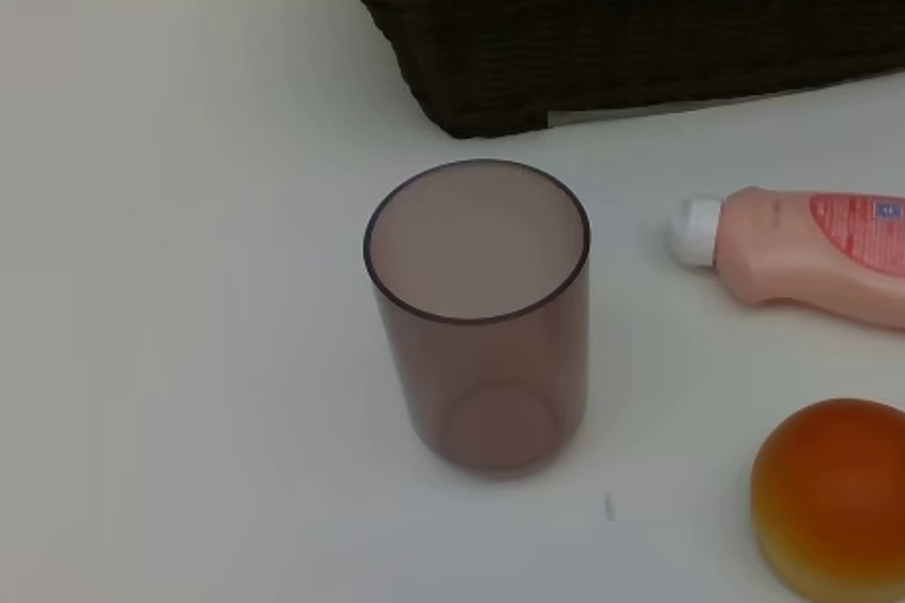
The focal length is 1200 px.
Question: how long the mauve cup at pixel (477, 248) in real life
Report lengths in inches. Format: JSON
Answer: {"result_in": 4.2}

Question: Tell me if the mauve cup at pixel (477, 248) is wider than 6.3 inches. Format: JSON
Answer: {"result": false}

